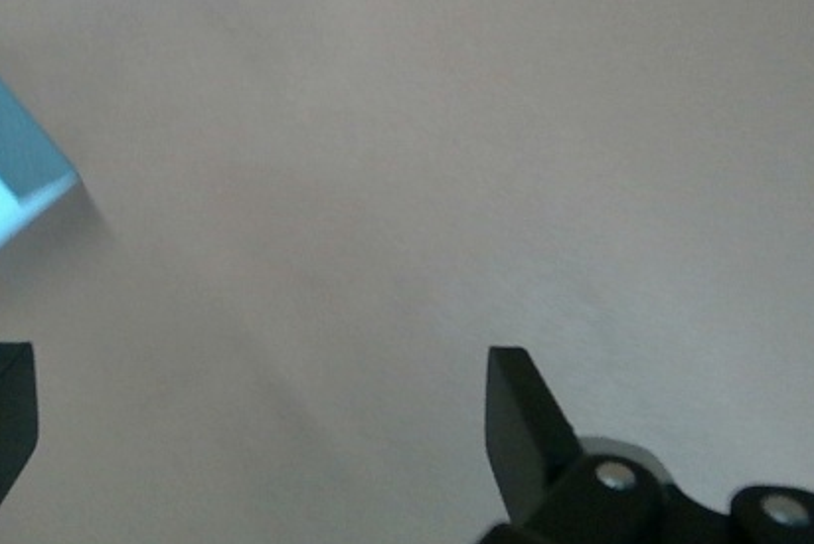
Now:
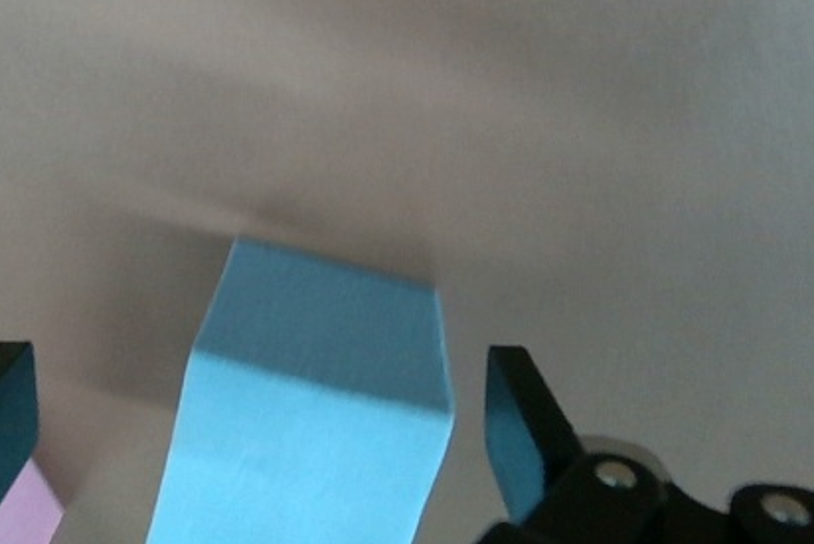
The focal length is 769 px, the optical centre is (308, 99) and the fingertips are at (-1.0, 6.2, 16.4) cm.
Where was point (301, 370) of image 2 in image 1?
out of view
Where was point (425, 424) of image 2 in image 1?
[5, 195]
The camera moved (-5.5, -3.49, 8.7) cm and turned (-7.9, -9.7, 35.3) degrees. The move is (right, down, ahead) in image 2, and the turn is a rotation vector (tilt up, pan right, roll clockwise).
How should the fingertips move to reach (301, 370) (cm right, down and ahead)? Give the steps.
In image 1: out of view, so can't triangulate
Depth by eye ~ 16.7 cm
Right of the camera = (x - centre x) * depth / focal length = (301 - 308) * 16.7 / 769 = -0.2 cm
Down from the camera = (y - centre y) * depth / focal length = (370 - 99) * 16.7 / 769 = 5.9 cm
From the fingertips = (right, down, depth) - fingertips = (-0.2, 5.9, 16.7) - (-1.0, 6.2, 16.4) = (0.8, -0.3, 0.3) cm
Between the fingers? yes
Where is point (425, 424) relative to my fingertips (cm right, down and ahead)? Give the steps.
In image 1: (5, 195)
Lens distortion: small
With the camera's turn undone = (5, 195) rotated by (7.9, 9.7, -35.3) degrees = (216, 203)
Parallax in y = 203 - 424 = -221 px
Pixels from centre = 203 - 99 = 104 px
Depth = (focal length * move down - pixels from centre * move ahead) / parallax = (769 * (-3.49) - 104 * 8.7) / (-221) = (-2683.81 - 904.8) / (-221) = -3588.61 / (-221) = 16.2 cm
Right of the camera = (x - centre x) * depth / focal length = (425 - 308) * 16.2 / 769 = 2.5 cm
Down from the camera = (y - centre y) * depth / focal length = (424 - 99) * 16.2 / 769 = 6.8 cm
From the fingertips = (right, down, depth) - fingertips = (2.5, 6.8, 16.2) - (-1.0, 6.2, 16.4) = (3.5, 0.6, -0.2) cm
Between the fingers? maybe
